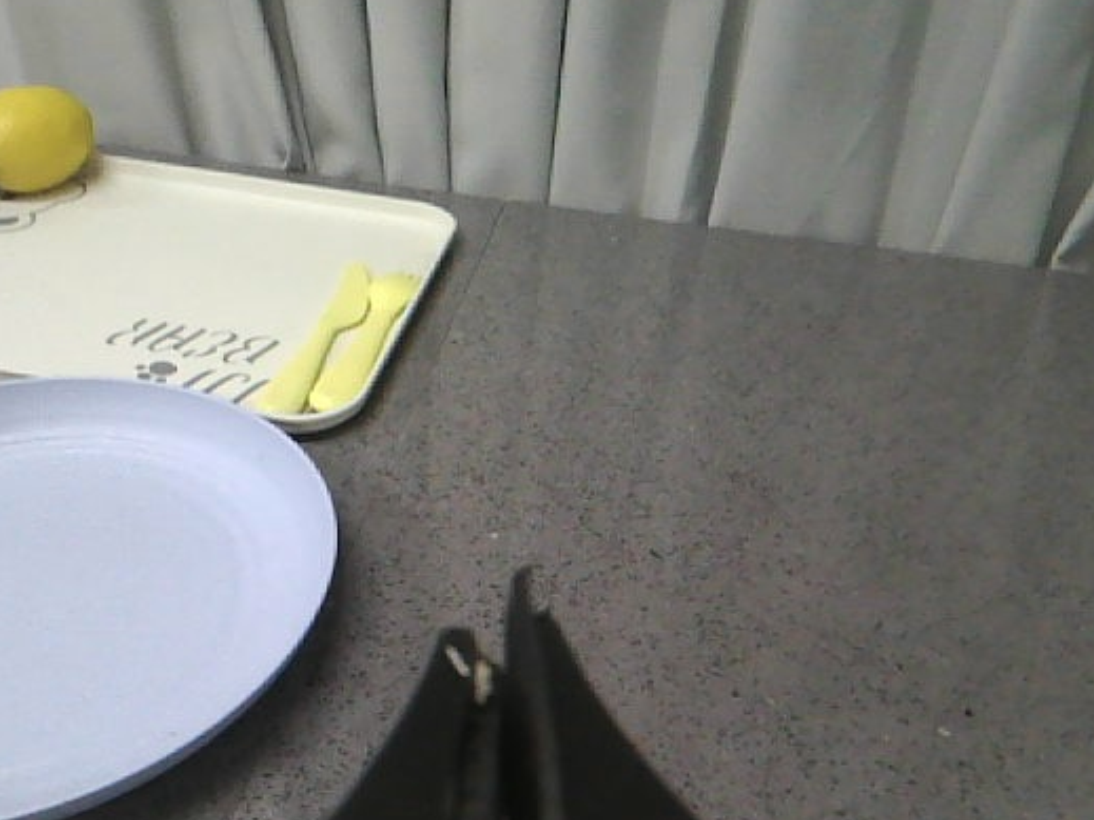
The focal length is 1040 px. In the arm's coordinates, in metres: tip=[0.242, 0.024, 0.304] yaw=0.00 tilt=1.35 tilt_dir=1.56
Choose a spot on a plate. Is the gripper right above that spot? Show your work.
Plate: at (26, 595)
Going straight down, the gripper lands: below the picture
Error right in the picture: about -0.166 m
Error up in the picture: about 0.207 m
Picture right, in the arm's axes = (cos(yaw), sin(yaw)) = (cos(0.00), sin(0.00)) = (1.000, 0.000)
Picture up, in the arm's axes = (-sin(yaw), cos(yaw)) = (0.000, 1.000)
Move = error right * picture right + error up * picture up = -0.166 * (1.000, 0.000) + 0.207 * (0.000, 1.000) = (-0.166, 0.207) m
Target = tip + move = (0.242, 0.024) + (-0.166, 0.207) = (0.076, 0.231) m
Distance to move = sqrt((-0.166)^2 + 0.207^2) = 0.265 m
Lined up (within 0.02 m)? 0.265 >= 0.02, so no
